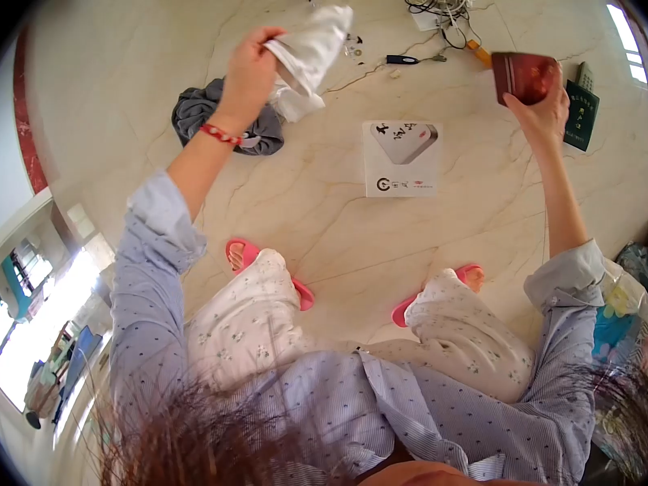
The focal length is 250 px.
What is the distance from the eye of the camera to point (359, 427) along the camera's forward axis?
0.522 ft

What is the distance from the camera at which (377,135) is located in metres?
0.346

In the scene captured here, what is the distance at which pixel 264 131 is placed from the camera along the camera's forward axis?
1.255ft

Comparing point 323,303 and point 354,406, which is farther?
point 323,303

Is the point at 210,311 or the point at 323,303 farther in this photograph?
the point at 323,303

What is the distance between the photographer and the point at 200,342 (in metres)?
0.207

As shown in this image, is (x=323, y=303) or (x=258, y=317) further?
(x=323, y=303)

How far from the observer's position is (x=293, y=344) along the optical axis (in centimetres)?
28.1

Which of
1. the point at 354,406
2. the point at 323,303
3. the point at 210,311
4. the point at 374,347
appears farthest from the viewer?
the point at 323,303

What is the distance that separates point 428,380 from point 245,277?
278mm

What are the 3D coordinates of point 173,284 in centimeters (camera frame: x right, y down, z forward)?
(-16.5, 4.4, 23.5)

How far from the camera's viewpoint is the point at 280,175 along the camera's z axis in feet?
1.519

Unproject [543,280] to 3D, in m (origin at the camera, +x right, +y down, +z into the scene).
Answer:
(0.285, 0.046, 0.230)

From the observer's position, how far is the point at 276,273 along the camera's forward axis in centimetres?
46.6

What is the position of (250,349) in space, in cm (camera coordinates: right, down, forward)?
(-7.6, 10.7, 23.2)

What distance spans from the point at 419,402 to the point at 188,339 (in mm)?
225

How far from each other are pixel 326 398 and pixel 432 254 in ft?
1.345

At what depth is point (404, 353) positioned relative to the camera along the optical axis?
336 millimetres

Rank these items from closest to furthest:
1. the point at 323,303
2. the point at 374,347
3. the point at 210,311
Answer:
the point at 210,311 < the point at 374,347 < the point at 323,303

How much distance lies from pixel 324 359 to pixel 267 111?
0.378 meters

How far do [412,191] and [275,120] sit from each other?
25.8 cm

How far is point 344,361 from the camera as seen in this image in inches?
9.55

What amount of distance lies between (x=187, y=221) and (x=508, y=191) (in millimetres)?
533
